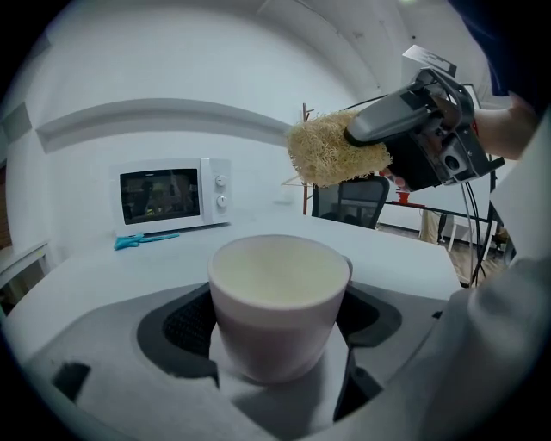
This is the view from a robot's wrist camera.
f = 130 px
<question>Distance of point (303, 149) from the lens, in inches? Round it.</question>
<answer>4 inches</answer>
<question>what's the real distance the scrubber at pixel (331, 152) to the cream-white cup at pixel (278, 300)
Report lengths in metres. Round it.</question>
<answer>0.11 metres</answer>
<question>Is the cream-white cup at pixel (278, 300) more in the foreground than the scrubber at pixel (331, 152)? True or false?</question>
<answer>true</answer>
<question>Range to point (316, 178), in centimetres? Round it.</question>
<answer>11 centimetres</answer>
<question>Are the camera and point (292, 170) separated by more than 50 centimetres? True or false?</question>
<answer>true</answer>
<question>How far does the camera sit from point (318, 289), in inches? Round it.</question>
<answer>3 inches</answer>
